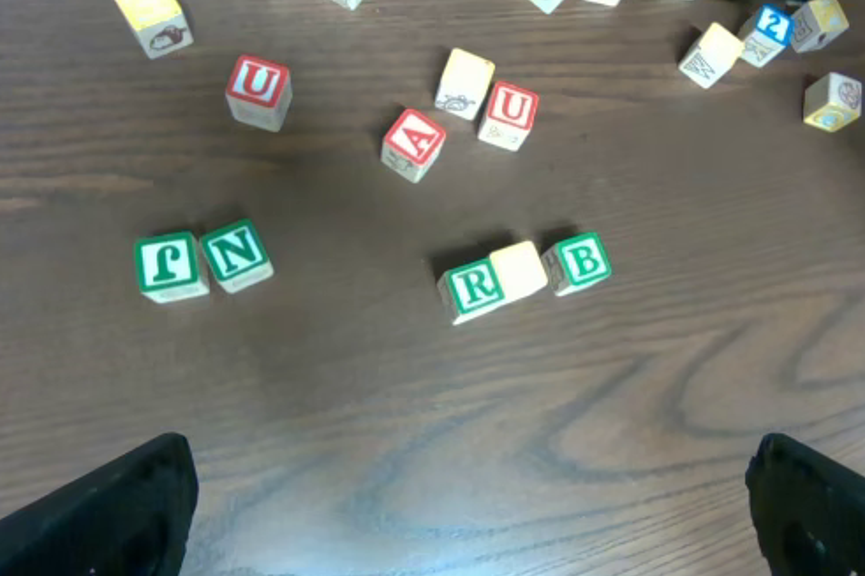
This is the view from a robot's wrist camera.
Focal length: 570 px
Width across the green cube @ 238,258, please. 0.029 m
